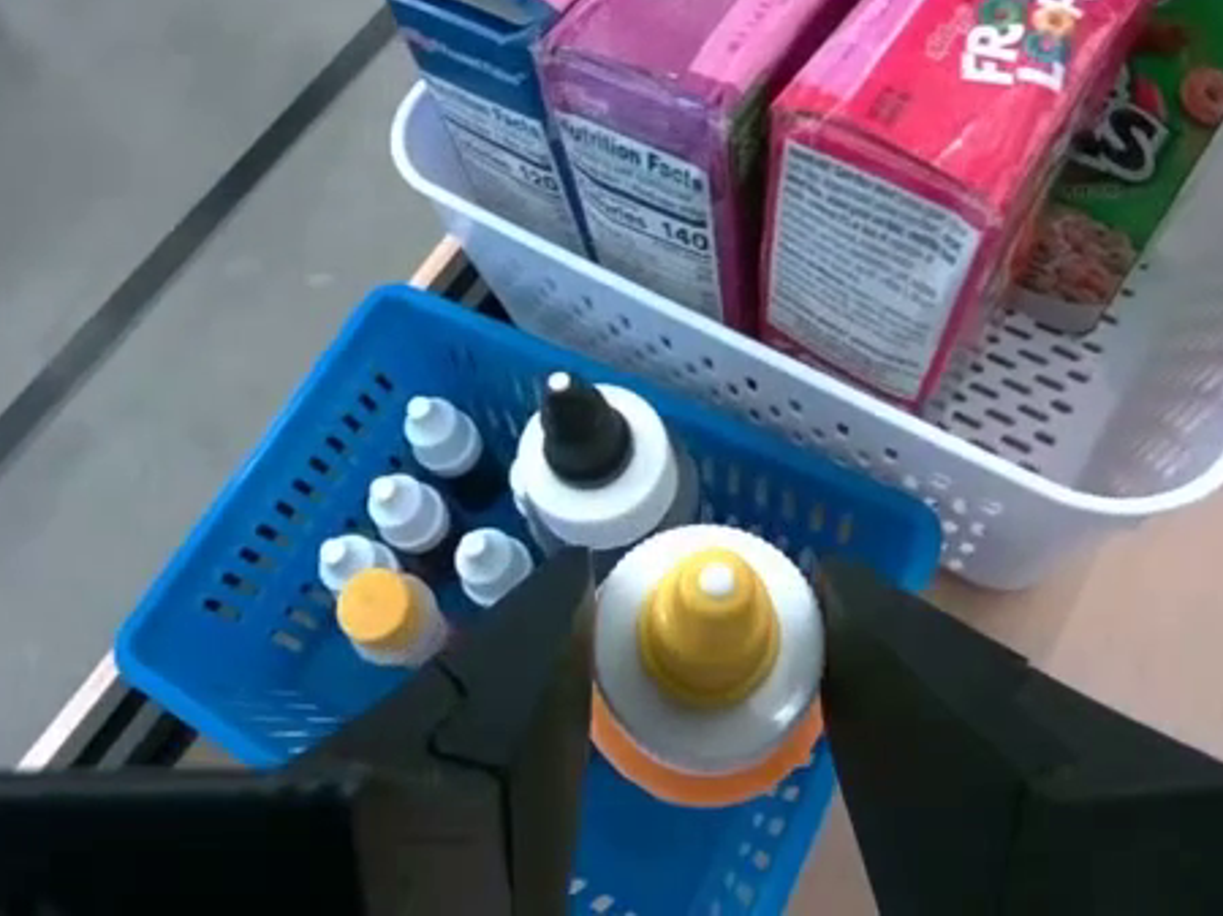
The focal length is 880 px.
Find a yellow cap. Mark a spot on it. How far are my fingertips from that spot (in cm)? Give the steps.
Where the fingertips would meet: pixel (703, 589), depth ≈ 11.0 cm
Yellow cap: pixel (707, 618), depth ≈ 8.7 cm
Forward = object depth - fingertip depth = 8.7 - 11.0 = -2.3 cm
Right of the fingertips ≈ -0.2 cm
Down from the fingertips ≈ -0.1 cm
Straight-line distance = √(forward² + right² + down²) = √((-2.3)² + (-0.2)² + (-0.1)²) = 2.3 cm
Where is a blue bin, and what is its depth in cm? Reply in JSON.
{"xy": [237, 653], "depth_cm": 21.6}
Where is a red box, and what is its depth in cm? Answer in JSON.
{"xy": [930, 110], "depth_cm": 13.8}
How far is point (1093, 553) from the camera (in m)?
0.228
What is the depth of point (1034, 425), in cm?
24.1
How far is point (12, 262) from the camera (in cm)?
151.5
